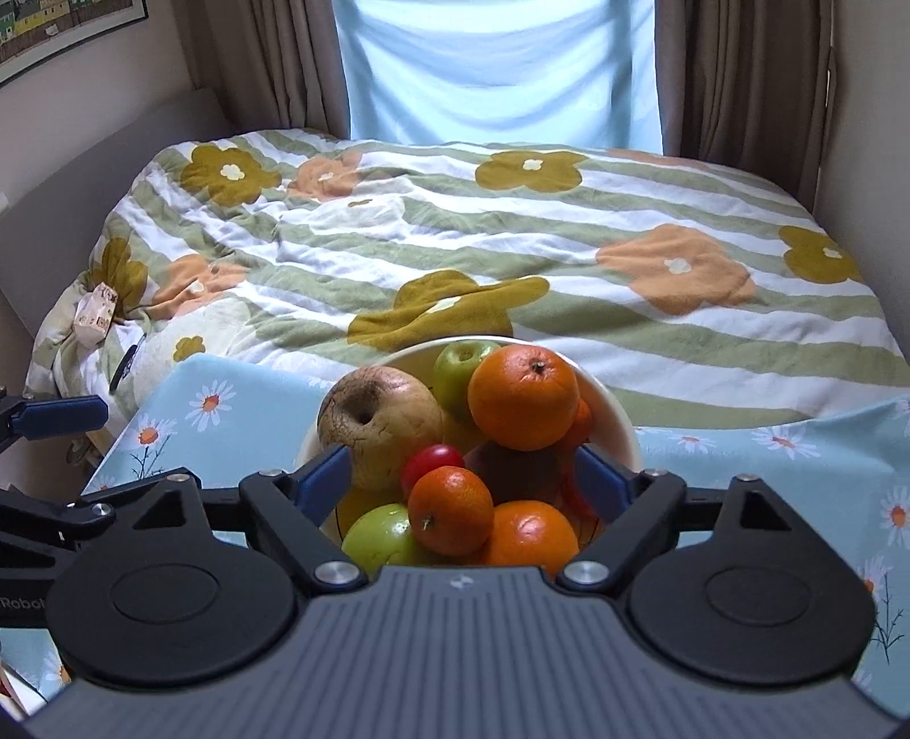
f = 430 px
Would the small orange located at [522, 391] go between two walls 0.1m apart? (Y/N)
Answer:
Y.
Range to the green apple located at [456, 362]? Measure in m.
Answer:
0.26m.
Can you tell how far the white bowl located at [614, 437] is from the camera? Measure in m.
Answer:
0.23m.
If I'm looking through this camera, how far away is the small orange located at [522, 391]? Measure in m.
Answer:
0.20m.
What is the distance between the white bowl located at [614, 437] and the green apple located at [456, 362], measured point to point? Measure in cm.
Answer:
11cm.
